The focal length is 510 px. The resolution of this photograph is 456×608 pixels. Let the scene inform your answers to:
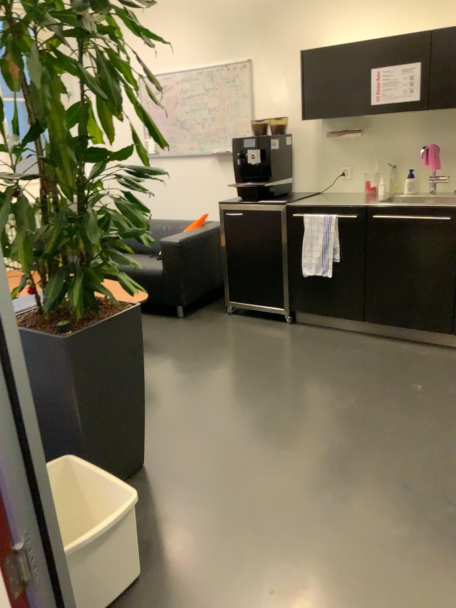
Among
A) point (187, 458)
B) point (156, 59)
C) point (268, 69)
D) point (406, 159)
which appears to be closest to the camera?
point (187, 458)

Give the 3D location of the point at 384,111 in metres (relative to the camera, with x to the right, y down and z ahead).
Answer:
(1.00, -1.18, 3.21)

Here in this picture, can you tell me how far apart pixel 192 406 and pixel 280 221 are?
4.88 feet

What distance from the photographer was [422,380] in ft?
9.27

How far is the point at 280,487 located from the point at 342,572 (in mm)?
459

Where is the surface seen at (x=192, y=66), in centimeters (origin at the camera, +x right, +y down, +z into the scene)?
(-29, -193, 423)

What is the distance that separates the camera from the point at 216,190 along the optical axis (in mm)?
4562

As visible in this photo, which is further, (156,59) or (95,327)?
(156,59)

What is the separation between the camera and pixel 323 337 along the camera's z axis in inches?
139

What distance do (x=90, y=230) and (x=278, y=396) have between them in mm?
1486

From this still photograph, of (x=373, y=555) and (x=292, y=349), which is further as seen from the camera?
(x=292, y=349)

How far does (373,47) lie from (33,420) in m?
3.02

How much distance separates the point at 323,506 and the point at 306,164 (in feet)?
9.10

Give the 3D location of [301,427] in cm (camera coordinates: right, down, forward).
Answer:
(36, 63, 245)

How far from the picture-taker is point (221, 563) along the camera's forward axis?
1.70 m

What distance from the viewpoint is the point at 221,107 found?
4234 millimetres

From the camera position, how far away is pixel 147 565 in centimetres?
171

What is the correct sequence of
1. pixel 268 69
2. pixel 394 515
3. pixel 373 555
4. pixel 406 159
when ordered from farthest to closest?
pixel 268 69, pixel 406 159, pixel 394 515, pixel 373 555

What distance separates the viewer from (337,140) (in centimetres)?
377

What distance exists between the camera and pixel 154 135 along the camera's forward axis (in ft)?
5.86

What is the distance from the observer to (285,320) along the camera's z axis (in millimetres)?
3766

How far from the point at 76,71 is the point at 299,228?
6.81 feet

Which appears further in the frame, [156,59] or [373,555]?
[156,59]
